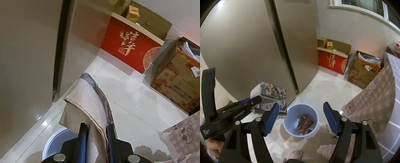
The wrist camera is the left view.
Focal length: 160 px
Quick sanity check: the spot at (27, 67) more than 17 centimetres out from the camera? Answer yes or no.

Yes

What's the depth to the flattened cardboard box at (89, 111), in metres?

About 0.102 metres.

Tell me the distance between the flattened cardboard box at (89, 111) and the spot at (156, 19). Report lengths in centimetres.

Just about 114.8 centimetres.

